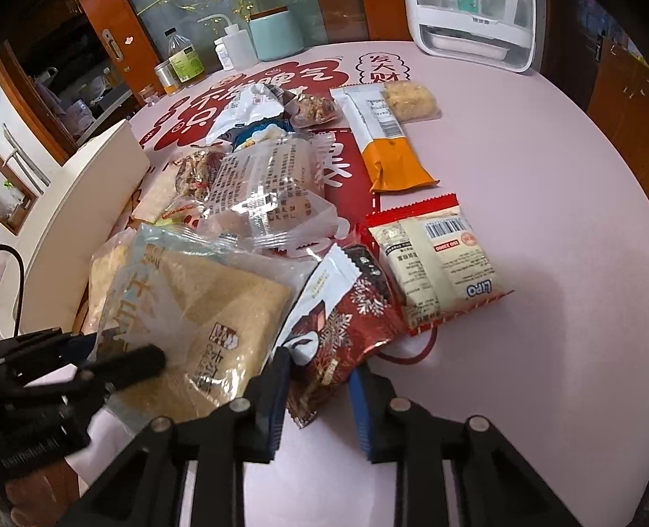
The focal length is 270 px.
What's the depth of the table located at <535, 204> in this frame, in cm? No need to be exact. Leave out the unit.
17
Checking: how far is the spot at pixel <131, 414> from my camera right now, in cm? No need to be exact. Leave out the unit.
11
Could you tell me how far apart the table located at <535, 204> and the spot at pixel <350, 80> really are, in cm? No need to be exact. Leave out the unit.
31
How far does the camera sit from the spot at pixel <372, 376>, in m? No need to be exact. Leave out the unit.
0.09
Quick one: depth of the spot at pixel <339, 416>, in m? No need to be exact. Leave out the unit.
0.12
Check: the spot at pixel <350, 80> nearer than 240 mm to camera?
no
